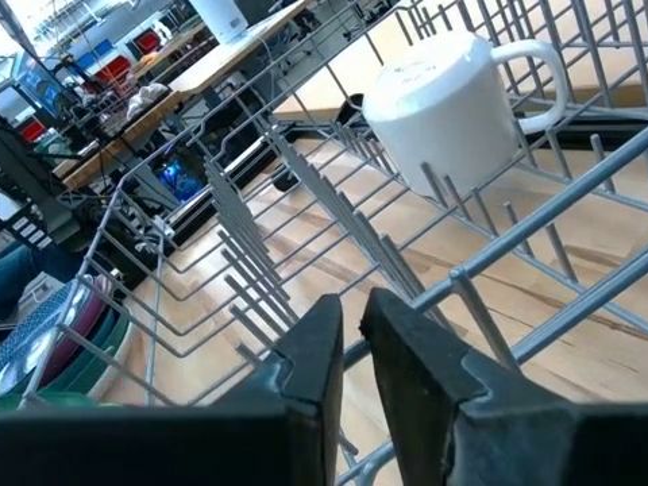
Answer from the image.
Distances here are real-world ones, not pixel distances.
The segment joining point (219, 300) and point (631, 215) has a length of 0.390 m.
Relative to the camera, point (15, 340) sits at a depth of 0.650 m.
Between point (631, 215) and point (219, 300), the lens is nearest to point (631, 215).
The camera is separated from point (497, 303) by 0.285 m.
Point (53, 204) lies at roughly 0.636 m from the camera.
